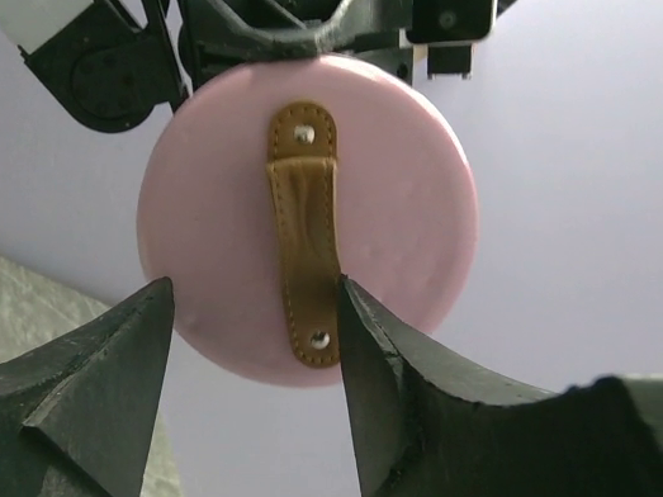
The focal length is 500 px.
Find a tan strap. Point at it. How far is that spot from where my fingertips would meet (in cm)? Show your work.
Where the fingertips would meet: at (251, 290), depth ≈ 14.9 cm
Tan strap: at (307, 237), depth ≈ 14.3 cm
Ahead = object depth - fingertip depth = 14.3 - 14.9 = -0.6 cm
Right of the fingertips ≈ 1.6 cm
Down from the fingertips ≈ -1.6 cm
Straight-line distance = √(ahead² + right² + down²) = √((-0.6)² + 1.6² + (-1.6)²) = 2.3 cm
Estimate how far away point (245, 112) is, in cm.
14.3
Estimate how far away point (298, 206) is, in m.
0.141
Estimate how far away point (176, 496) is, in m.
0.768
